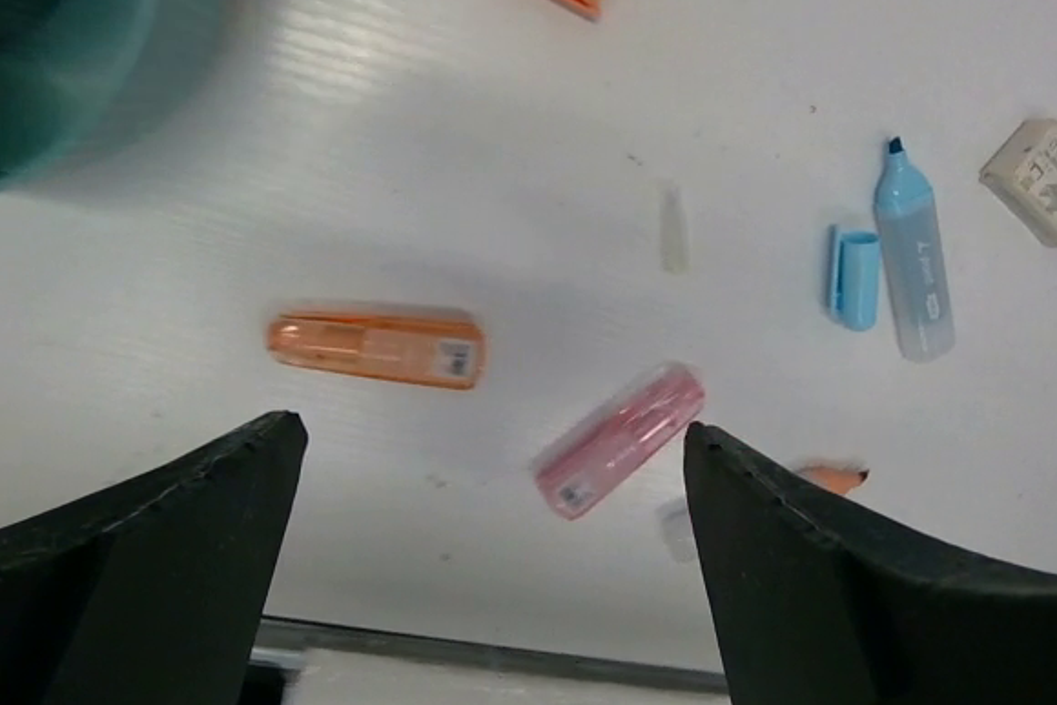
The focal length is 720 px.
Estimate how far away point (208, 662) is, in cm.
10.8
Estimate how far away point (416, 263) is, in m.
0.284
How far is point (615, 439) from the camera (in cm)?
31.5
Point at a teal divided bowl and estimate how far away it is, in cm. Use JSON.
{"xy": [77, 19], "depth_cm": 21.8}
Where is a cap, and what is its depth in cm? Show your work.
Position in the image: (855, 252)
Edges: (850, 328), (856, 232)
Size in pixels = √((856 - 850)² + (328 - 232)²) = 96 px
Physical size ≈ 4.2 cm
Distance from the camera = focal length · physical size / size in pixels = 720 · 4.2 / 96 = 31.5 cm
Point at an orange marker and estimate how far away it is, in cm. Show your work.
Position in the image: (414, 347)
Edges: (269, 330), (483, 353)
Size in pixels = √((483 - 269)² + (353 - 330)²) = 215 px
Physical size ≈ 8.3 cm
Distance from the camera = focal length · physical size / size in pixels = 720 · 8.3 / 215 = 27.8 cm
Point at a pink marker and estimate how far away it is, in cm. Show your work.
Position in the image: (636, 421)
Edges: (545, 497), (695, 377)
Size in pixels = √((695 - 545)² + (497 - 377)²) = 192 px
Physical size ≈ 8.5 cm
Distance from the camera = focal length · physical size / size in pixels = 720 · 8.5 / 192 = 31.9 cm
